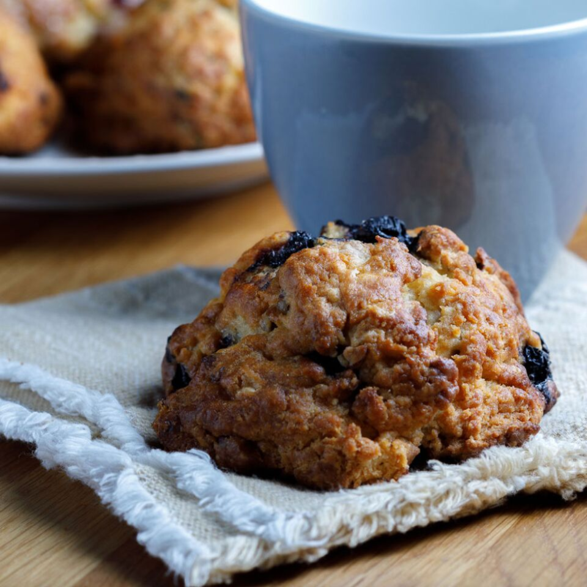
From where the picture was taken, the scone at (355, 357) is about 27cm away.
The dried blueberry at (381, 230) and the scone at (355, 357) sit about 4cm from each other.
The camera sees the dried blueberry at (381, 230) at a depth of 30cm.
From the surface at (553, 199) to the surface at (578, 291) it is 3cm.
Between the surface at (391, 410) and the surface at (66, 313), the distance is 12cm.
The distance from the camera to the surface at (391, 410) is 27cm.
